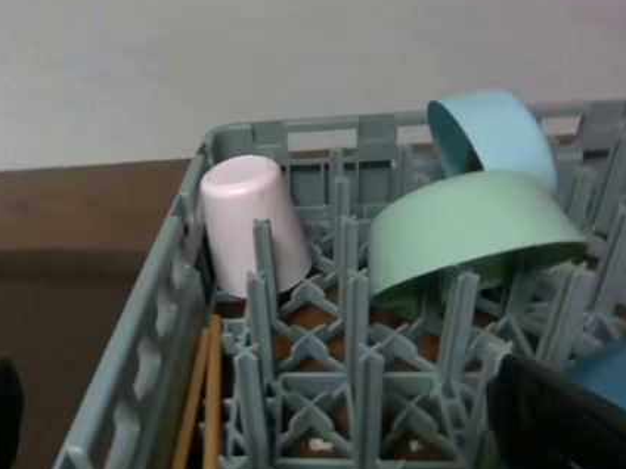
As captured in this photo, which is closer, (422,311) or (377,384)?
(377,384)

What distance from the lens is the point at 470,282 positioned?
0.248m

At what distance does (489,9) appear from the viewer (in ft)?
1.758

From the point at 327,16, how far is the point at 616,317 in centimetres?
39.1

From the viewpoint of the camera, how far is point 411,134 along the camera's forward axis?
1.526ft

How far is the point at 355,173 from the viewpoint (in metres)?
0.439

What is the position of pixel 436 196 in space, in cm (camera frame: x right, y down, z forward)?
(6.3, -2.0, 26.1)

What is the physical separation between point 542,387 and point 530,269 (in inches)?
10.54

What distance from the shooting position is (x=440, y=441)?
0.257 meters

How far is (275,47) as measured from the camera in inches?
21.25

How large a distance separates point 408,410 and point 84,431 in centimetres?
16.5

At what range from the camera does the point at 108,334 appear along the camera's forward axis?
0.338 m

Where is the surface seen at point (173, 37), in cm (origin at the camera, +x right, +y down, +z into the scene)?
(-15.9, -22.5, 52.5)

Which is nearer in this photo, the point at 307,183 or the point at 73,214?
the point at 307,183

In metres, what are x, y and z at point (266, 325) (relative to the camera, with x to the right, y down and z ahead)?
(-0.026, 0.050, 0.266)

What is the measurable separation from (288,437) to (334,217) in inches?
8.05

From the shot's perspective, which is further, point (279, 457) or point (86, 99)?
point (86, 99)

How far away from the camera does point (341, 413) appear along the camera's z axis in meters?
0.273

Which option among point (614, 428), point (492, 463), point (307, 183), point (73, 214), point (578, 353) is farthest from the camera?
point (73, 214)

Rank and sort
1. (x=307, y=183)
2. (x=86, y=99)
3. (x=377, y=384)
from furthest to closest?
(x=86, y=99)
(x=307, y=183)
(x=377, y=384)

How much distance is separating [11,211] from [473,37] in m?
0.555

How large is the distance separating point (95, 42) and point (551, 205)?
1.638ft

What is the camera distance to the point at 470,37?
0.550 m
